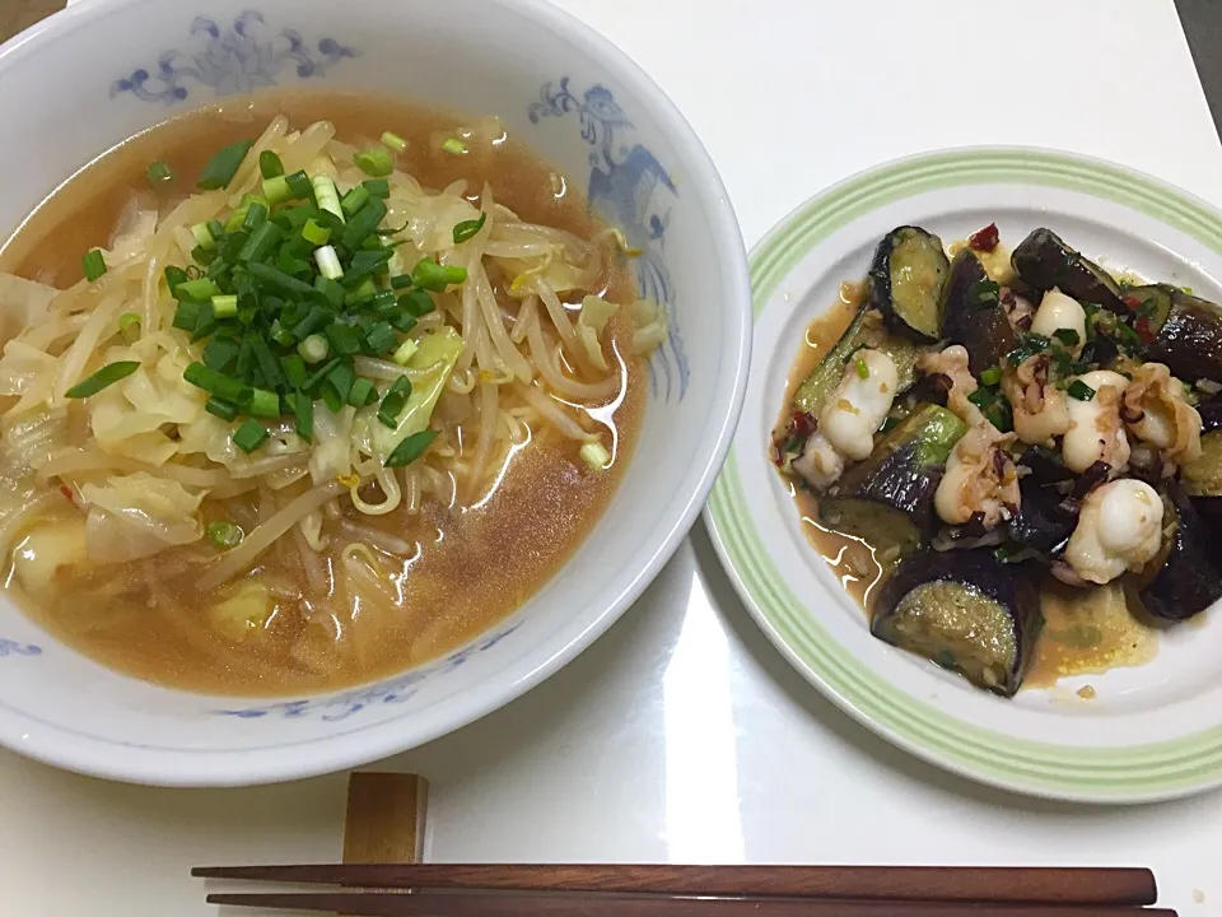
Determine whether the chopped herb garnish at <103, 378> or the octopus piece at <859, 404> is closer to the camera. chopped herb garnish
Compare the real-world size of the wooden chopstick at <741, 879> and the chopped herb garnish at <103, 378>. Which is larger? wooden chopstick
What does the octopus piece at <859, 404> measure across? Measure in millimeters. No need to be exact. Number only. 17
